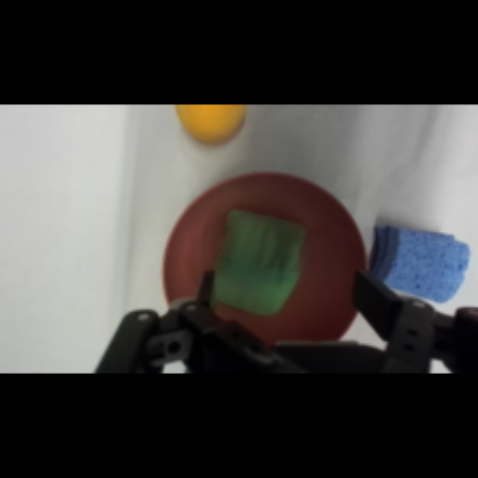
After a horizontal mirror of the image, is the blue block @ column 419, row 259 found to the left or right of the yellow ball? left
If this photo were flipped horizontally, which side of the blue block @ column 419, row 259 would the yellow ball appear on, right or left? right
Between saying the pink bowl @ column 325, row 218 is on the photo's right and saying it is on the photo's left, which is accurate, the second or the first? the first
